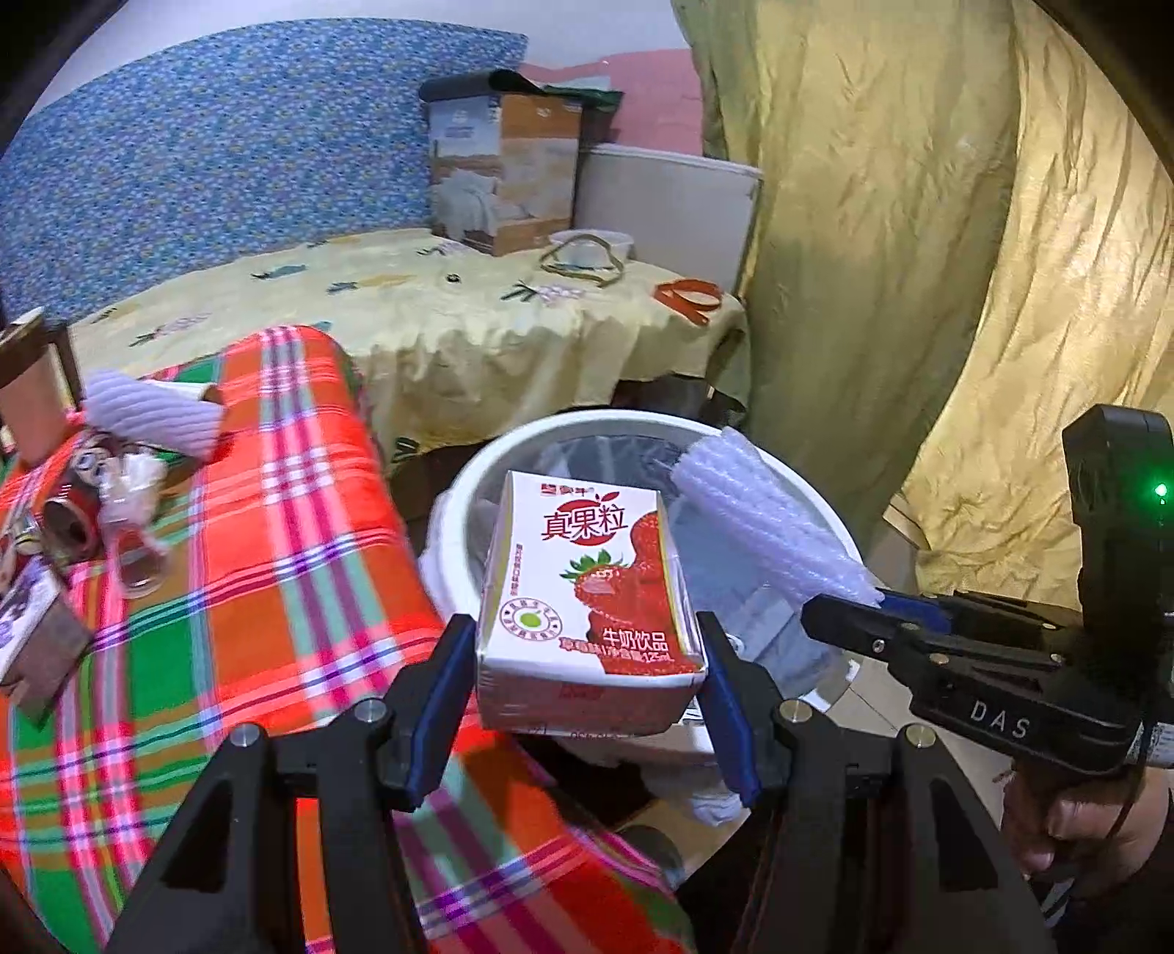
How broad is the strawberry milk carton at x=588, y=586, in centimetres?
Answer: I'd estimate 5.0cm.
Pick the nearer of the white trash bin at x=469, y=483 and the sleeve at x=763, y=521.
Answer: Going with the sleeve.
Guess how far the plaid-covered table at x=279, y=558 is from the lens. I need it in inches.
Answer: Depth: 7.1in.
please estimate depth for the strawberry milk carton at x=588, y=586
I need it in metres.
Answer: Looks like 0.107m.
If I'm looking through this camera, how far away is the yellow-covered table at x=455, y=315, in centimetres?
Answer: Looks like 63.2cm.
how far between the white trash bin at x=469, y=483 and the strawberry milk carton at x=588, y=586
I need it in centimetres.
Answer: approx 14.7cm
